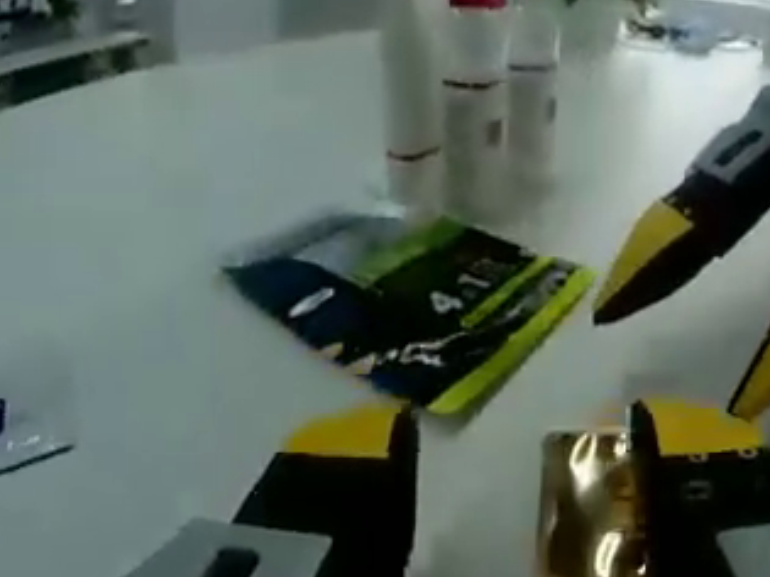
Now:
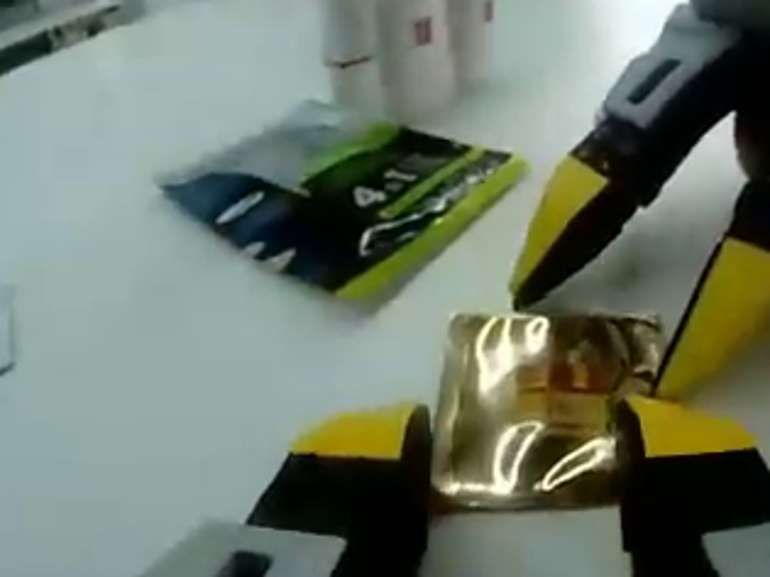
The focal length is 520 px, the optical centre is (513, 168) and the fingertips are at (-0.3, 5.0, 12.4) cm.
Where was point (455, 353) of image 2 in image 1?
[549, 466]
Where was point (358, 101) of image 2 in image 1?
[419, 194]
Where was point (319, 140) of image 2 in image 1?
[382, 232]
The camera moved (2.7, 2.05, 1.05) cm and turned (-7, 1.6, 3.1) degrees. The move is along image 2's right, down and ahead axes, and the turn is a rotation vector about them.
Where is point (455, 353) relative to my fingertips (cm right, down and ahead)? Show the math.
Match in image 1: (549, 466)
Lens distortion: too large to triangulate
Depth ≈ 13.8 cm
Right of the camera ≈ -1.6 cm
Down from the camera ≈ 5.2 cm
From the fingertips = (right, down, depth) − fingertips = (-1.6, 5.2, 13.8) − (-0.3, 5.0, 12.4) = (-1.3, 0.2, 1.4) cm
Would closing now pinch that exact spot? maybe
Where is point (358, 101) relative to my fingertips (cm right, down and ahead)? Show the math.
Match in image 1: (419, 194)
Lens distortion: too large to triangulate
Depth ≈ 29.5 cm
Right of the camera ≈ -9.1 cm
Down from the camera ≈ -3.9 cm
From the fingertips = (right, down, depth) − fingertips = (-9.1, -3.9, 29.5) − (-0.3, 5.0, 12.4) = (-8.8, -8.9, 17.1) cm
Would closing now pinch that exact spot? no
